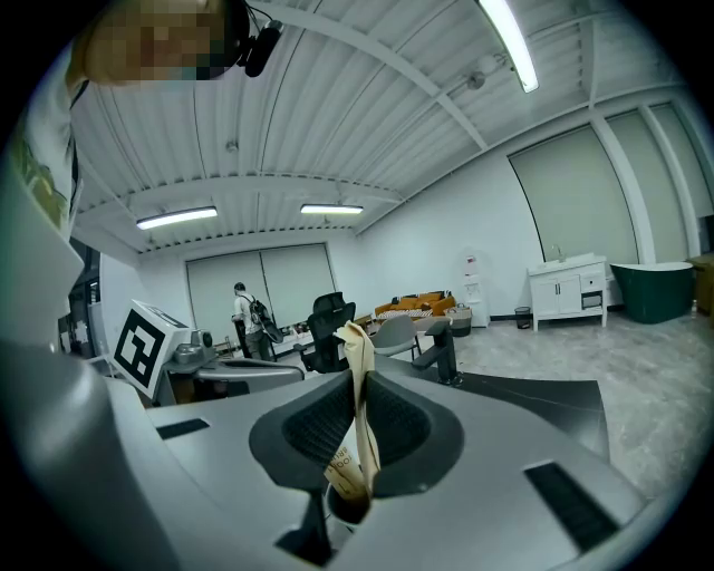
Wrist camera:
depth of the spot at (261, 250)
403.7 cm
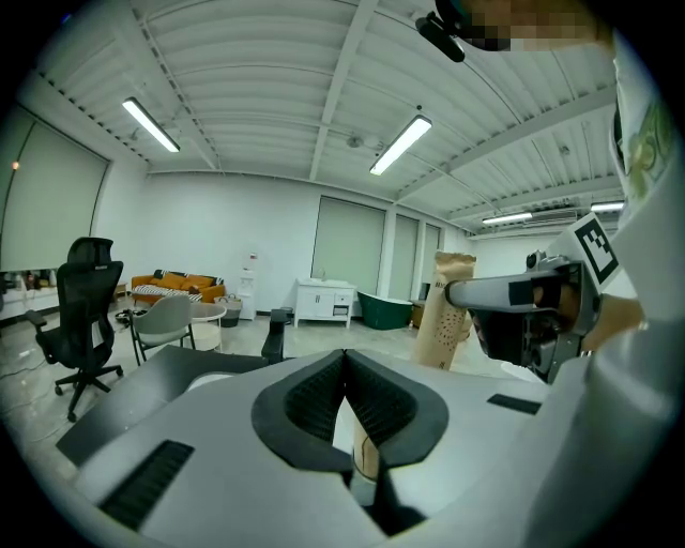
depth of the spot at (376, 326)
333.0 cm
